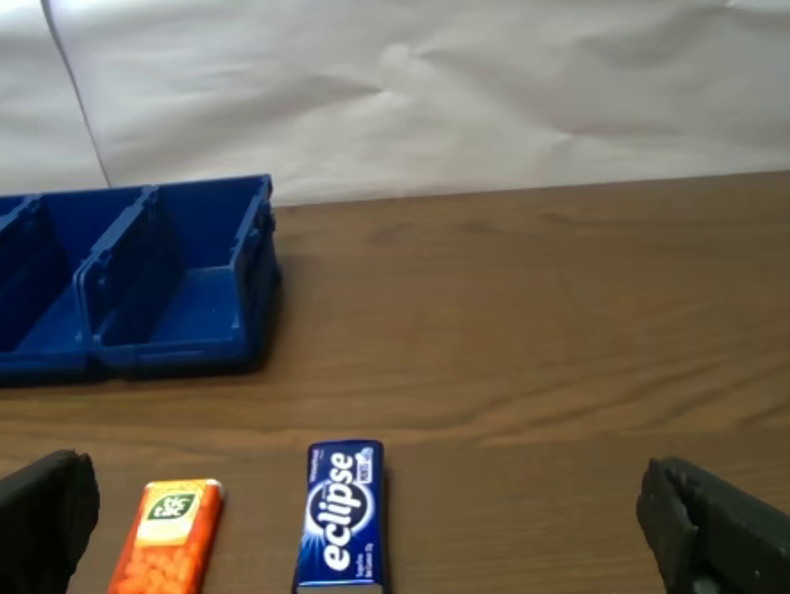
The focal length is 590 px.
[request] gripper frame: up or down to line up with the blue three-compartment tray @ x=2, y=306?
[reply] down
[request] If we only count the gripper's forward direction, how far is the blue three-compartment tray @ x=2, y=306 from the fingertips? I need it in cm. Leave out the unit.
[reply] 27.6
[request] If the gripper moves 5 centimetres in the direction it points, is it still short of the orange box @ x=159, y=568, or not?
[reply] Yes
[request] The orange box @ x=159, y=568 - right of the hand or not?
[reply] No
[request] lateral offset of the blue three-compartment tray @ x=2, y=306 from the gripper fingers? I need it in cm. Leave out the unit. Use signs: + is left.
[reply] +26.9
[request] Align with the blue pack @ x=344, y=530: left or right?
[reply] left
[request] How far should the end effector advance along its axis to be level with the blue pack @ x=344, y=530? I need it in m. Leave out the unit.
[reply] 0.101
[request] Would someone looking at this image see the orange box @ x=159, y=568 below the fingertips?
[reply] Yes
